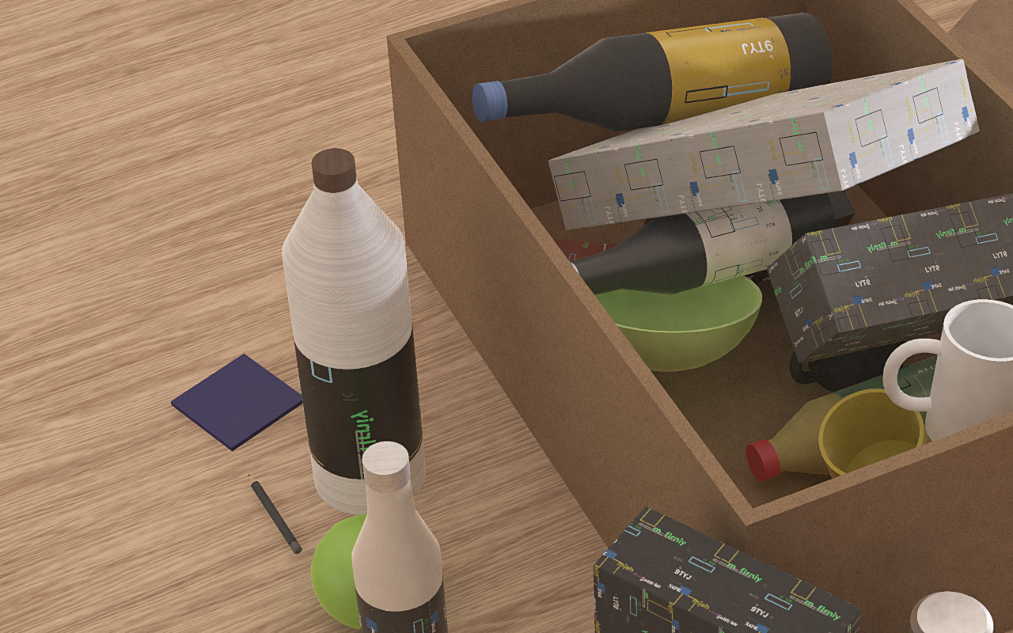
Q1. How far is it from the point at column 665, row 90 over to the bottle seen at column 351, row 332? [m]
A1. Best guess: 0.36 m.

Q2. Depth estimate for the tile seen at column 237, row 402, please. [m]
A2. Its depth is about 1.81 m.

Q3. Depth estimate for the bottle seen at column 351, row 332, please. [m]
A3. Depth: 1.59 m.

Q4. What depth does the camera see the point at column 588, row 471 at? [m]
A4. Somewhere near 1.67 m.

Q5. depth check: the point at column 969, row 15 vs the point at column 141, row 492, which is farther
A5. The point at column 969, row 15 is further away.

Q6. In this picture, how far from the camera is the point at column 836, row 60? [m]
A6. Roughly 1.95 m.

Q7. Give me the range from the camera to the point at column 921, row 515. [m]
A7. Looks like 1.47 m.

